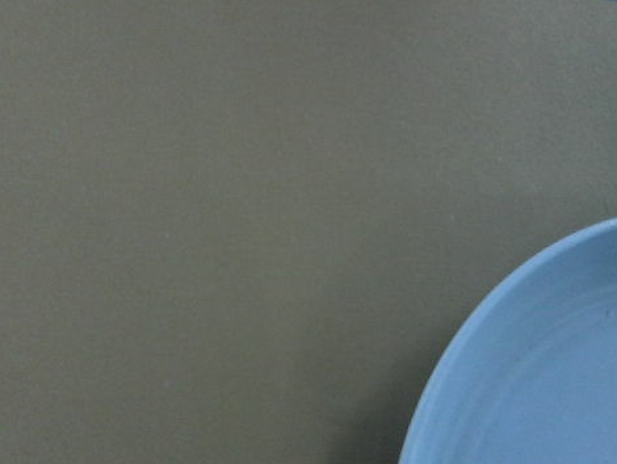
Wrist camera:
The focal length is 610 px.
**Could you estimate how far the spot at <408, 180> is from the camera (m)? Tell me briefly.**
Looking through the camera, the spot at <408, 180> is about 0.199 metres away.

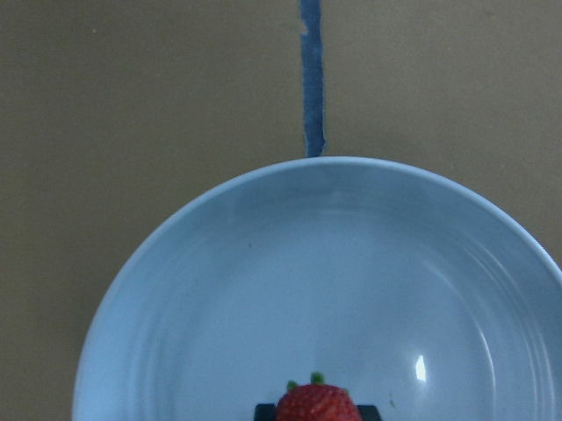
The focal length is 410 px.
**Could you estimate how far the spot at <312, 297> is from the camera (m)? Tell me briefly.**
Looking through the camera, the spot at <312, 297> is about 0.174 metres away.

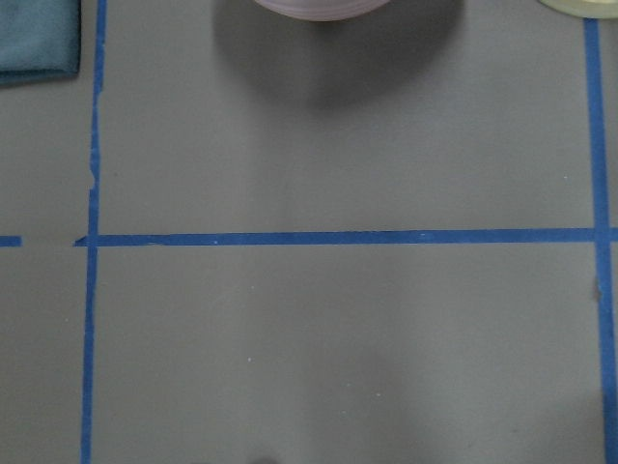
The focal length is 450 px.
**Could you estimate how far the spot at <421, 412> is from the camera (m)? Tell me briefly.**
Looking through the camera, the spot at <421, 412> is about 0.327 metres away.

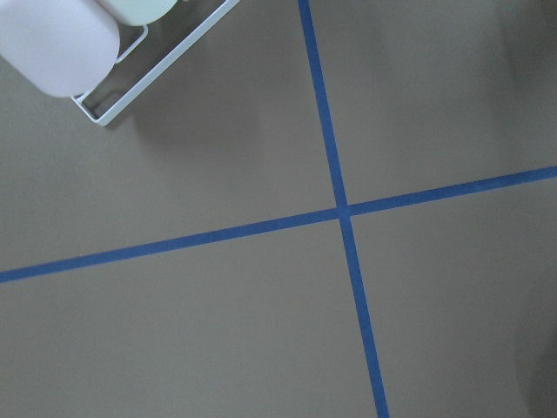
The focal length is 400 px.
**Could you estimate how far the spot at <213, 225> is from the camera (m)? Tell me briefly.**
Looking through the camera, the spot at <213, 225> is about 0.366 metres away.

